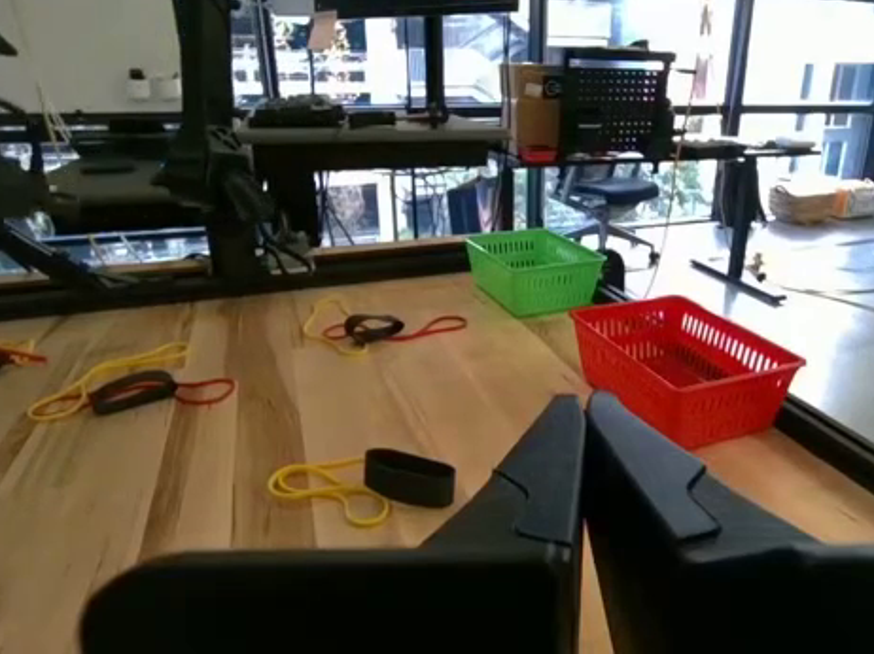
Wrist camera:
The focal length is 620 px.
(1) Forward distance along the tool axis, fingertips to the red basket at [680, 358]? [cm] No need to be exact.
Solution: 38 centimetres
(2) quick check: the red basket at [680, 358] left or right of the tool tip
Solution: Right
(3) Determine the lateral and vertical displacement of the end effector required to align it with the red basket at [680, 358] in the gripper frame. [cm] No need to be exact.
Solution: Right: 12 centimetres and down: 16 centimetres
